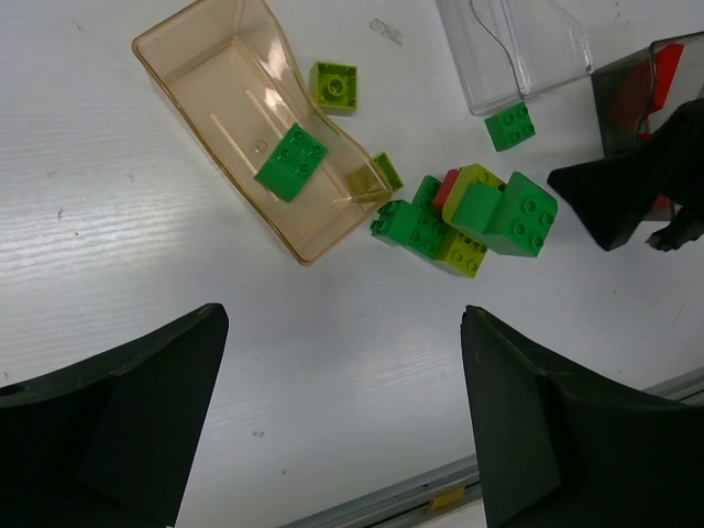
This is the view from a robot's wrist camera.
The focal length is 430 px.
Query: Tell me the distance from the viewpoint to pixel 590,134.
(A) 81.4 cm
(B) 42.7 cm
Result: (B) 42.7 cm
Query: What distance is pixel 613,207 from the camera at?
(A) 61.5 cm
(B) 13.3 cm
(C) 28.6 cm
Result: (C) 28.6 cm
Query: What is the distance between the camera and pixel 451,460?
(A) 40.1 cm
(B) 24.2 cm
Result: (A) 40.1 cm
